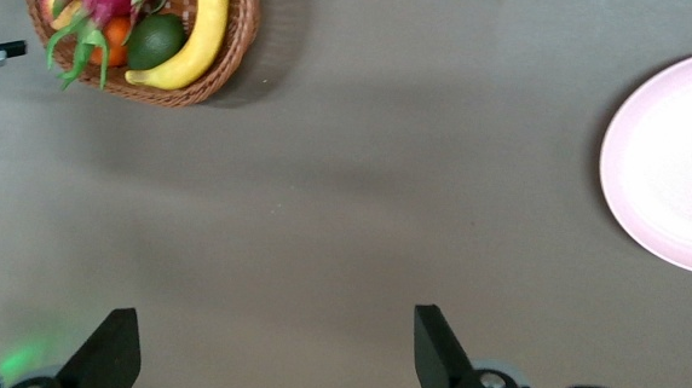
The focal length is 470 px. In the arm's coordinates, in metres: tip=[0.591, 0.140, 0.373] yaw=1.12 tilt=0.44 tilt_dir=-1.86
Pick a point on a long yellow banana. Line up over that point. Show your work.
Long yellow banana: at (203, 11)
Where the gripper would land: (441, 140)
Gap right in the image ≈ -0.253 m
Gap up in the image ≈ 0.141 m
Image right, in the arm's axes = (cos(yaw), sin(yaw)) = (cos(1.12), sin(1.12)) = (0.436, 0.900)
Image up, in the arm's axes = (-sin(yaw), cos(yaw)) = (-0.900, 0.436)
Move = gap right * image right + gap up * image up = -0.253 * (0.436, 0.900) + 0.141 * (-0.900, 0.436) = (-0.237, -0.166) m
Target = tip + move = (0.591, 0.140) + (-0.237, -0.166) = (0.354, -0.026) m
Length of the move = sqrt((-0.237)^2 + (-0.166)^2) = 0.289 m
Lined up before the move (within 0.02 m)? 0.289 >= 0.02, so no
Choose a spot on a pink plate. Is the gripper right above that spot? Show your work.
Pink plate: at (656, 167)
Where the gripper would land: (441, 140)
Gap right in the image ≈ 0.190 m
Gap up in the image ≈ -0.010 m
Image right, in the arm's axes = (cos(yaw), sin(yaw)) = (cos(1.12), sin(1.12)) = (0.436, 0.900)
Image up, in the arm's axes = (-sin(yaw), cos(yaw)) = (-0.900, 0.436)
Move = gap right * image right + gap up * image up = 0.190 * (0.436, 0.900) + (-0.010) * (-0.900, 0.436) = (0.092, 0.167) m
Target = tip + move = (0.591, 0.140) + (0.092, 0.167) = (0.683, 0.307) m
Length of the move = sqrt(0.092^2 + 0.167^2) = 0.191 m
Lined up (within 0.02 m)? 0.191 >= 0.02, so no
